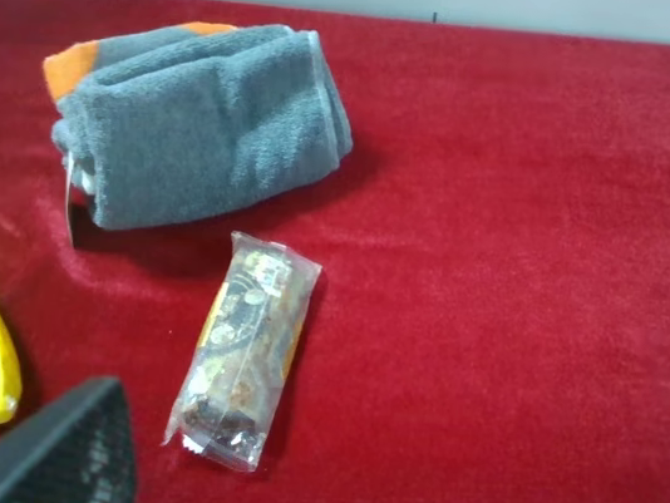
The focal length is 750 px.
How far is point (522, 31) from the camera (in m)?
0.663
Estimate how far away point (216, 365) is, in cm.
39.3
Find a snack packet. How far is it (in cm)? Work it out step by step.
Pixel: (246, 349)
Edges: (199, 336), (288, 367)
Size in the image = sqrt((288 - 199)**2 + (367 - 336)**2) = 94 px
True size ~ 5.1 cm
Distance from the camera = focal length * true size / size in the image = 750 * 5.1 / 94 = 40.7 cm
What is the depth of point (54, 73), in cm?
41.5
